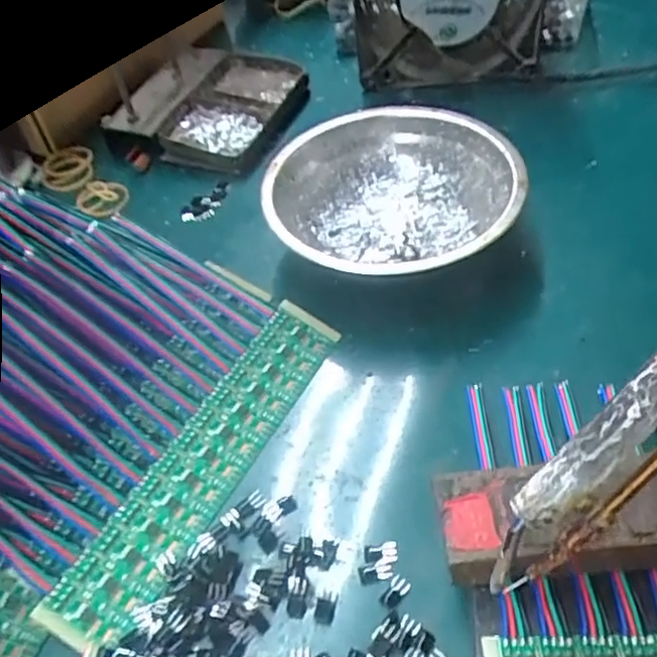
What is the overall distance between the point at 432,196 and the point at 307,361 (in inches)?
4.84

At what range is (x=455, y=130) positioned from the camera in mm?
345

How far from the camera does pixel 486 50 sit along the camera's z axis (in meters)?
0.425

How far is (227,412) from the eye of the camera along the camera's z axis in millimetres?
274

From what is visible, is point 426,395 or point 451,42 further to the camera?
point 451,42

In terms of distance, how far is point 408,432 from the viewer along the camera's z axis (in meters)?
0.267

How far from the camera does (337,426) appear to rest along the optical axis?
27.5cm

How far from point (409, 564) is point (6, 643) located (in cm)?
14.3

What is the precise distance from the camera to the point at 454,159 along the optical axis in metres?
0.350

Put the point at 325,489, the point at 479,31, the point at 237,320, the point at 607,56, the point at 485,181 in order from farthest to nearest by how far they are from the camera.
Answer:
the point at 607,56, the point at 479,31, the point at 485,181, the point at 237,320, the point at 325,489

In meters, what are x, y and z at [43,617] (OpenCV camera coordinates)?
(-0.099, 0.100, 0.223)

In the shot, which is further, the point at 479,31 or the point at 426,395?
the point at 479,31

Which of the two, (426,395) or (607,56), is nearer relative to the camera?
(426,395)

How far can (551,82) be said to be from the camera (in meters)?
0.422

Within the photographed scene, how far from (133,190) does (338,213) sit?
13.2cm

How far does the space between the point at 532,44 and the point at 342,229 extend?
20.7 cm

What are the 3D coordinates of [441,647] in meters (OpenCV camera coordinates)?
(0.038, 0.106, 0.214)

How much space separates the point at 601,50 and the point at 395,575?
41.3 centimetres

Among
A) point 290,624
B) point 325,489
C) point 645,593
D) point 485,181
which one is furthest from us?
point 485,181

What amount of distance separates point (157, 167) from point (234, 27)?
0.202 meters

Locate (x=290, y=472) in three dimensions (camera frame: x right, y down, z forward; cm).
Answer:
(-1.5, 5.9, 26.3)

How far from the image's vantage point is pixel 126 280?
293 mm

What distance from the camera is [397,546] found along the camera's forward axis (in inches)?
9.30
